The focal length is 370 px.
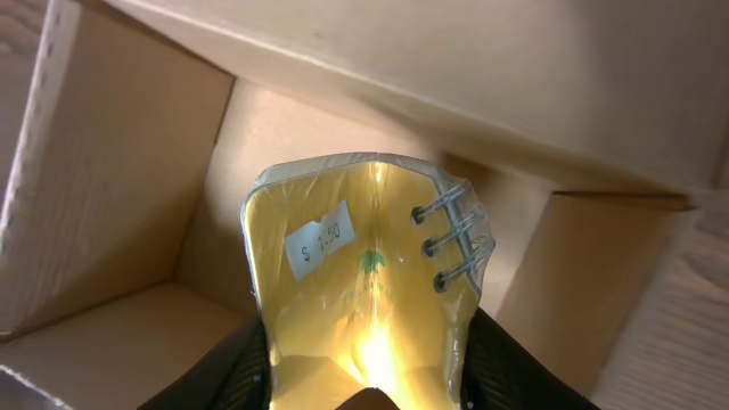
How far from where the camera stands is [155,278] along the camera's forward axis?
0.210 m

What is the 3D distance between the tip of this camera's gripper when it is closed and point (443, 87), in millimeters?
68

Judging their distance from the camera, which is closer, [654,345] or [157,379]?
[157,379]

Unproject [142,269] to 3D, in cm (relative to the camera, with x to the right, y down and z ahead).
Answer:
(-11.7, 3.5, 19.7)

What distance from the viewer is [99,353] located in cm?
15.1

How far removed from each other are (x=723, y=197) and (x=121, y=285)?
0.952 ft

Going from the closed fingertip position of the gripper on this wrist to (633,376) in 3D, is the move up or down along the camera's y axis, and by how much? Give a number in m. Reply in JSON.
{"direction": "down", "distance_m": 0.049}

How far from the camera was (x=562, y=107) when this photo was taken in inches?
3.46

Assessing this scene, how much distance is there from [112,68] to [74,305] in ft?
0.343

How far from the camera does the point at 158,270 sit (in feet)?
0.693

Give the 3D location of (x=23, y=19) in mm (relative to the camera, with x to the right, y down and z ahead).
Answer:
(-219, -119, 238)

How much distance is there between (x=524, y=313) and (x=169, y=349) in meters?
0.158

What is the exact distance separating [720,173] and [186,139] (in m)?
0.206

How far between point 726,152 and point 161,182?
0.210m

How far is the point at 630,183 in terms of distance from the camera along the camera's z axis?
0.097 meters

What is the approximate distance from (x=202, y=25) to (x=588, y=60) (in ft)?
0.343

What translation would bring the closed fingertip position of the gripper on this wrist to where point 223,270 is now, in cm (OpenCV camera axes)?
(-8.2, 0.5, 12.5)

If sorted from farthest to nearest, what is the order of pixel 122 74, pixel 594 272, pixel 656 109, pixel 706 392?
pixel 706 392 → pixel 122 74 → pixel 594 272 → pixel 656 109

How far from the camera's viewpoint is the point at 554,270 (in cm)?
14.2

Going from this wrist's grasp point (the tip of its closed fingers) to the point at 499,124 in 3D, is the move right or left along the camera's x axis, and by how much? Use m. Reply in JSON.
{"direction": "right", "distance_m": 0.034}

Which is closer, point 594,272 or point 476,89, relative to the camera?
point 476,89

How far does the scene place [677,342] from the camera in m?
0.173

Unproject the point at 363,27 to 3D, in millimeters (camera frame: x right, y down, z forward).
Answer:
(1, -47, 98)

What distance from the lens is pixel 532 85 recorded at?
89 mm

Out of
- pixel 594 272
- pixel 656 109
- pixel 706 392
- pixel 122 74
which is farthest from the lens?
pixel 706 392

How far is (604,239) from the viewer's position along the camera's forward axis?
0.114m

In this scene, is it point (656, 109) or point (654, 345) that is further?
point (654, 345)
